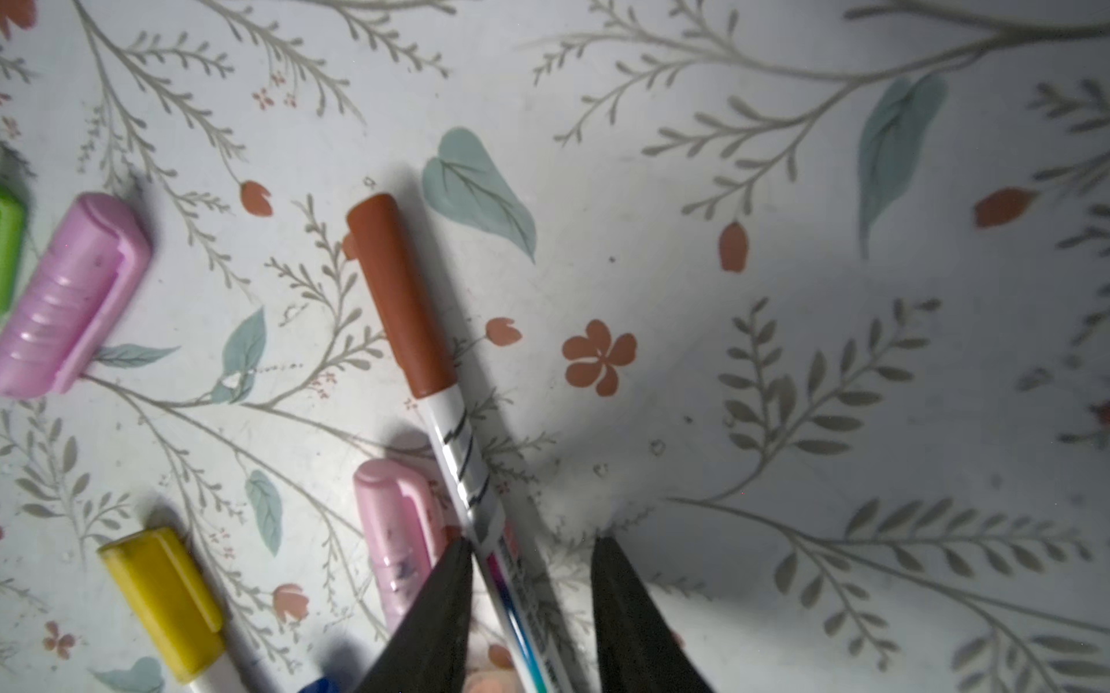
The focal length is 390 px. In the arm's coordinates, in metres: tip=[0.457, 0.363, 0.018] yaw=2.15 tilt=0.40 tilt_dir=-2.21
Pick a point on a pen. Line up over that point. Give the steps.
Pen: pixel (466, 469)
Where the gripper would land: (533, 548)
Offset right in the picture ≈ -0.014 m
Offset up in the picture ≈ 0.022 m
Picture right, in the arm's axes = (cos(yaw), sin(yaw)) = (cos(2.15), sin(2.15)) = (-0.547, 0.837)
Picture up, in the arm's axes = (-sin(yaw), cos(yaw)) = (-0.837, -0.547)
Move = offset right × picture right + offset up × picture up = -0.014 × (-0.547, 0.837) + 0.022 × (-0.837, -0.547) = (-0.011, -0.024) m
Goal = tip + move = (0.457, 0.363) + (-0.011, -0.024) = (0.446, 0.339) m
Length of the move = √((-0.011)² + (-0.024)²) = 0.026 m
Lined up before moving (within 0.02 m)? 0.026 ≥ 0.02, so no
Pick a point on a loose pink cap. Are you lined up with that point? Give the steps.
Loose pink cap: pixel (73, 293)
Where the gripper would land: (533, 548)
Offset right in the picture ≈ -0.115 m
Offset up in the picture ≈ 0.060 m
Picture right, in the arm's axes = (cos(yaw), sin(yaw)) = (cos(2.15), sin(2.15)) = (-0.547, 0.837)
Picture up, in the arm's axes = (-sin(yaw), cos(yaw)) = (-0.837, -0.547)
Move = offset right × picture right + offset up × picture up = -0.115 × (-0.547, 0.837) + 0.060 × (-0.837, -0.547) = (0.013, -0.129) m
Goal = tip + move = (0.457, 0.363) + (0.013, -0.129) = (0.470, 0.234) m
Length of the move = √(0.013² + (-0.129)²) = 0.130 m
Lined up (within 0.02 m)? 0.130 ≥ 0.02, so no
